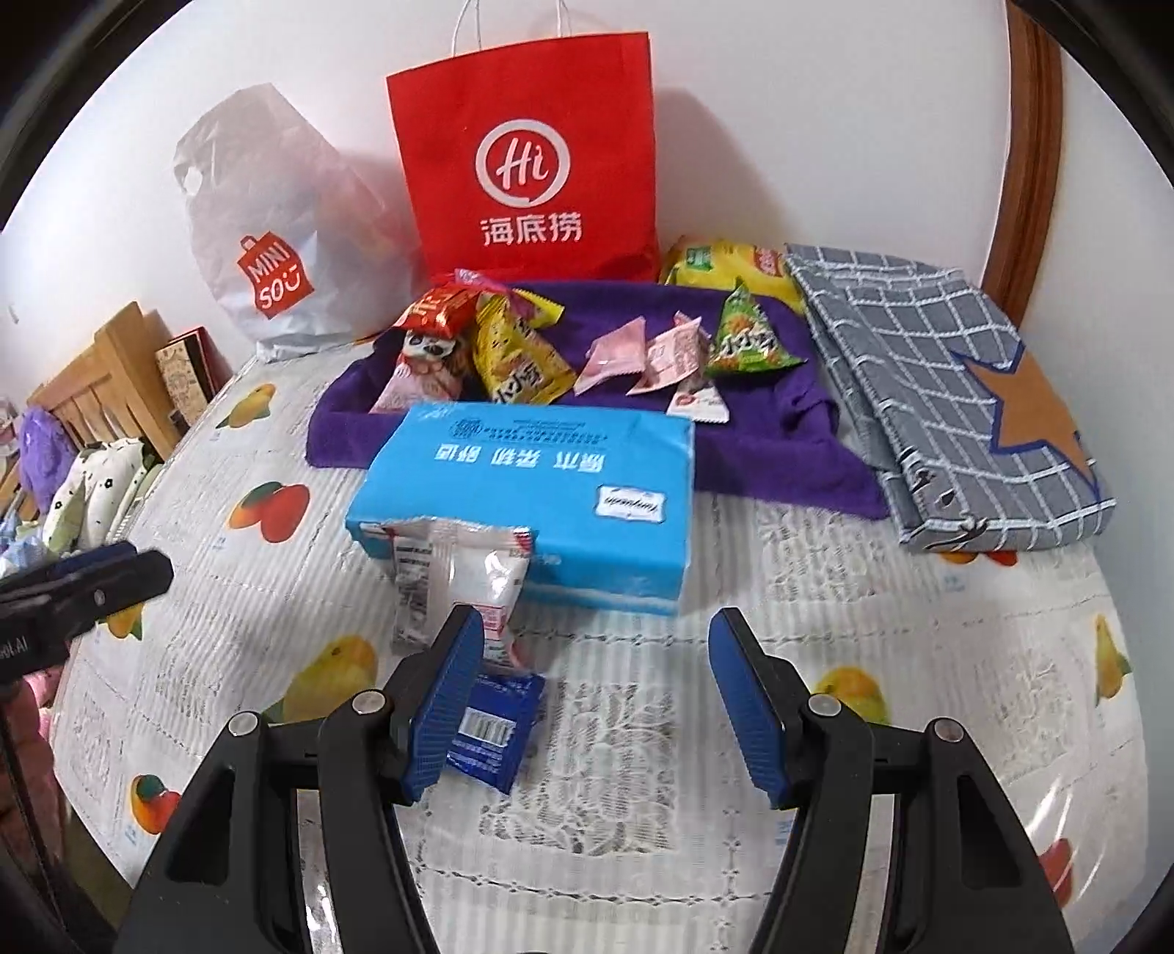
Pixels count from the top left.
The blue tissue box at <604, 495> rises 6 centimeters from the tabletop.
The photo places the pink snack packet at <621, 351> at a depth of 31 centimeters.
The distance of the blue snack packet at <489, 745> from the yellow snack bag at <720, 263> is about 42 centimeters.
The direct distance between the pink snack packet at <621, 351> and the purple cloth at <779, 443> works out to 13 centimeters.
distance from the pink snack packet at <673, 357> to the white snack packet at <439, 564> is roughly 21 centimeters
